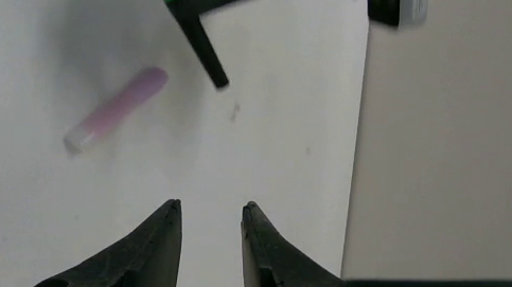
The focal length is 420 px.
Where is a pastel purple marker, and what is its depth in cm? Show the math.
Location: (149, 81)
Edges: (67, 148), (163, 70)
Apparent size = √((163 − 67)² + (148 − 70)²) = 124 px
Actual size ≈ 12.3 cm
Distance from the camera = focal length × actual size ÷ apparent size = 420 × 12.3 ÷ 124 = 41.7 cm
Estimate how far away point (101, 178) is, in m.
0.396
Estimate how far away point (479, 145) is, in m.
0.598
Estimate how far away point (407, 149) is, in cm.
67.4
